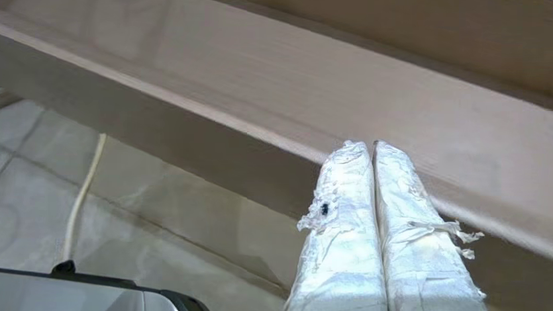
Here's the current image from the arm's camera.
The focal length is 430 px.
Q1. What is the distance between the camera and the drawer at (385, 100)? Tell me briefly.
A1. 41.5 centimetres from the camera.

Q2. Compare the spot at (82, 147) with the spot at (383, 55): which one is closer to the camera? Tell me briefly.
A2. The nearer one is the spot at (383, 55).

Q3. From the camera's point of view, is the spot at (111, 4) or the spot at (65, 196) farther away? Tell me briefly.
A3. Looks like the spot at (65, 196).

